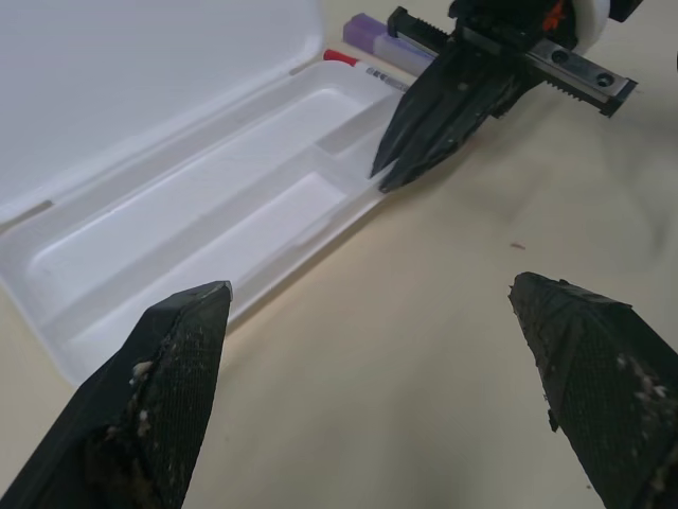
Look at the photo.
How far would I have to move to get from the spot at column 280, row 137 to the spot at column 369, row 288 in a straight line in centimetres? Leave out the unit.
Answer: 11.8
Please report the distance between the lens and the red marker at column 356, row 64. [centimetres] Leave out the unit.
Answer: 29.2
Is it the empty tray at column 213, row 202 or the spot at column 369, row 288 that's farther from the camera?
Answer: empty tray at column 213, row 202
Tell me the distance from the camera to the spot at column 69, row 241. [centimetres] Leave out the unit.
Answer: 19.9
Distance of the spot at column 116, row 426 from the lens in centimetres? Leave out the unit.
Answer: 5.5
